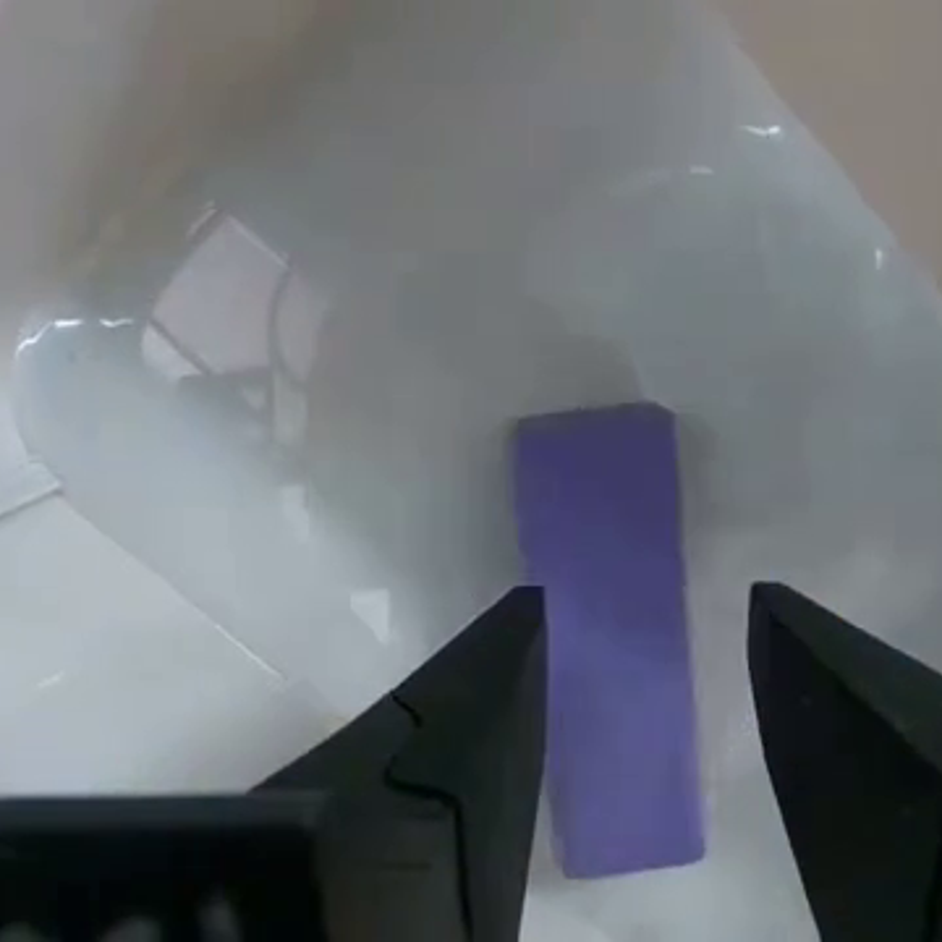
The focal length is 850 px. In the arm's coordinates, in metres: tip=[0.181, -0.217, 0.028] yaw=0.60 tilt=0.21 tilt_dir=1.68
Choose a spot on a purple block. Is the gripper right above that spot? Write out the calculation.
Purple block: pixel (613, 629)
Going straight down, the gripper lands at: (627, 561)
Offset right in the image ≈ -0.002 m
Offset up in the image ≈ -0.011 m
Image right, in the arm's axes = (cos(yaw), sin(yaw)) = (cos(0.60), sin(0.60)) = (0.825, 0.565)
Image up, in the arm's axes = (-sin(yaw), cos(yaw)) = (-0.565, 0.825)
Move = offset right × image right + offset up × image up = -0.002 × (0.825, 0.565) + (-0.011) × (-0.565, 0.825) = (0.005, -0.010) m
New position = tip + move = (0.181, -0.217) + (0.005, -0.010) = (0.186, -0.227) m
Length of the move = √(0.005² + (-0.010)²) = 0.011 m
Lined up (within 0.02 m)? 0.011 < 0.02, so yes
